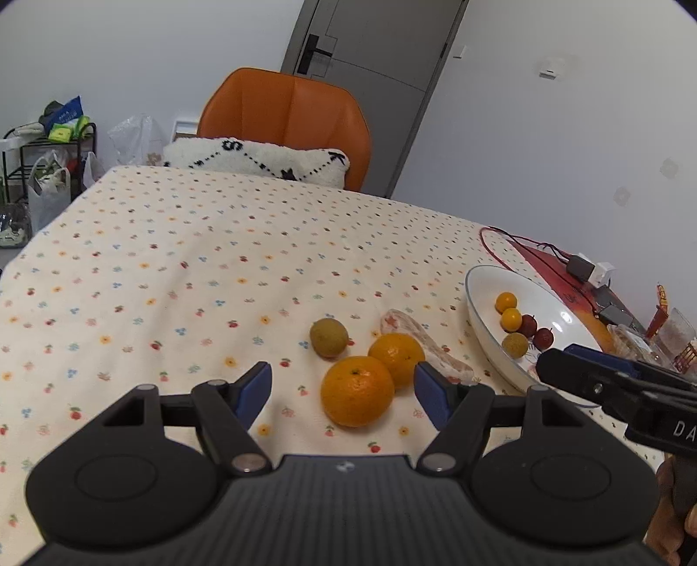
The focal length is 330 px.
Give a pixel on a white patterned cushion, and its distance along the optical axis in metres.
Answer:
(257,163), 0.695 metres

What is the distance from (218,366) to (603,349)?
1.708ft

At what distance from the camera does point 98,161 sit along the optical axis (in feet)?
4.175

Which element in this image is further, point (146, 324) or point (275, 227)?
point (275, 227)

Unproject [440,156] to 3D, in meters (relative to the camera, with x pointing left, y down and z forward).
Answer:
(-0.516, -0.719, 1.583)

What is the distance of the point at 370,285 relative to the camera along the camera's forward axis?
31.4cm

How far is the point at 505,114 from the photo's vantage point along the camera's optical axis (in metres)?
1.143

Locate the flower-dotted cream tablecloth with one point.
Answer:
(174,270)

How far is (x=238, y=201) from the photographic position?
36.9 centimetres

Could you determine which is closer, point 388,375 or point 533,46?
point 388,375

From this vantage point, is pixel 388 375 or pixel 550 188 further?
pixel 550 188

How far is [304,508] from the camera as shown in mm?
47

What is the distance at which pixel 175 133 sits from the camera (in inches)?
55.59

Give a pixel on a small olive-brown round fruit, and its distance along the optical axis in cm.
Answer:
[329,338], 21.5 cm

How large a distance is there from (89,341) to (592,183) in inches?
48.55

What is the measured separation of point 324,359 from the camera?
8.73 inches

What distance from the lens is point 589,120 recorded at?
0.764m

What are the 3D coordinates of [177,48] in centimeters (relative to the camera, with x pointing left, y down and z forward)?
(85.8, -124.0, 114.1)

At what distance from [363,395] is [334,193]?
0.382m

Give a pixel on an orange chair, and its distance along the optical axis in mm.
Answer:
[288,109], 794 mm

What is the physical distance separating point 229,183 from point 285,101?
53.4 centimetres
